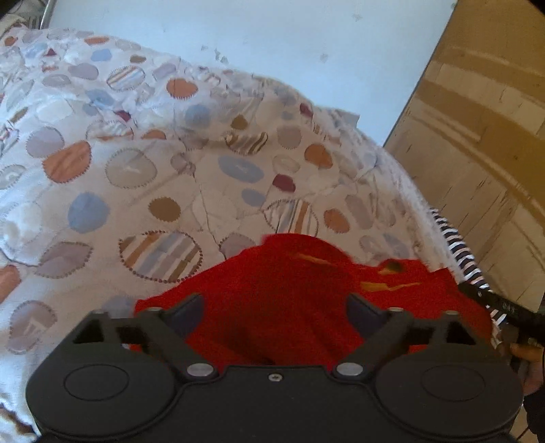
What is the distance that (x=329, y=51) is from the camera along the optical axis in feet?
3.610

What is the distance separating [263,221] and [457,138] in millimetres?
1198

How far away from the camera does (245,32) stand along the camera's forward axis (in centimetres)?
99.2

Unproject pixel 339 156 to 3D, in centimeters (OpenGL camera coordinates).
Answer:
(14.1, 17.3, -53.3)

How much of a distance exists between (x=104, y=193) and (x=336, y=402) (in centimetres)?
30.0

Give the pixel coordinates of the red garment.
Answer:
(290, 290)

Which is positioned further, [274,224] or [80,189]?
[274,224]

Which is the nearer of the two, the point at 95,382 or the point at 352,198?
the point at 95,382

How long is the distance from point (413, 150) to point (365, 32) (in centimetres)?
74.5

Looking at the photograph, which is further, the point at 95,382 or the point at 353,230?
the point at 353,230

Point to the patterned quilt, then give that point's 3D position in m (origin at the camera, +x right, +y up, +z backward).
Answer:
(153, 164), at (-0.164, 0.096, -0.307)

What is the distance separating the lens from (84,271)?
0.568 ft

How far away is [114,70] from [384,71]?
55.79 inches

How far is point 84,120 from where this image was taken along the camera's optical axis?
0.269 m

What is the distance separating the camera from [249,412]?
4.5cm

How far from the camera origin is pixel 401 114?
1358mm

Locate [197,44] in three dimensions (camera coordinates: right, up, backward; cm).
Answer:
(-40.5, 98.3, -99.7)

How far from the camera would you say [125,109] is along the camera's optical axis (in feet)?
1.143

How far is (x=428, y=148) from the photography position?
1142mm
